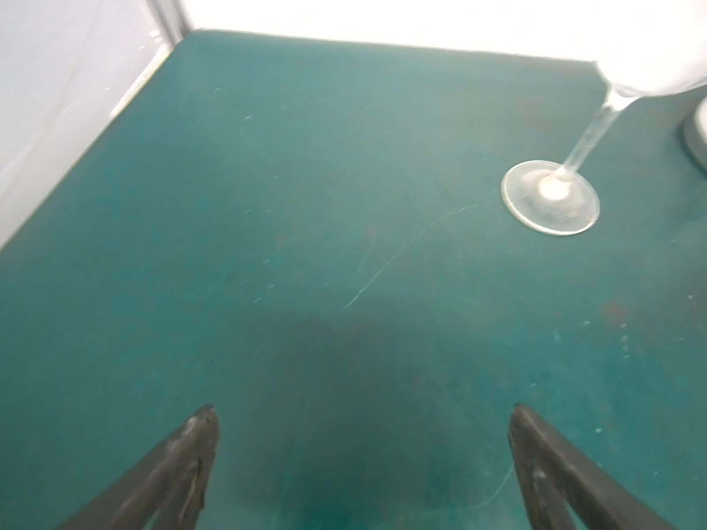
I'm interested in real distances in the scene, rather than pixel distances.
Please determine how far apart the point at [608, 70] and the point at [666, 194] are. A rough figure will do. 0.15 m
I need to know which of the point at [496, 248] and the point at [232, 136] is farther from the camera. The point at [232, 136]
I'd like to know which is nearer the camera: the point at [290, 407] or the point at [461, 138]. The point at [290, 407]
Checking: how far is the point at [608, 70] from my camera right now? A rough figure will do. 0.13 m
I want the one farther from the camera, the point at [58, 411] or the point at [666, 194]. The point at [666, 194]
Find the real distance, not the image one, between the point at [58, 411] and the point at [496, 248]. A rough figure will do. 0.27 m
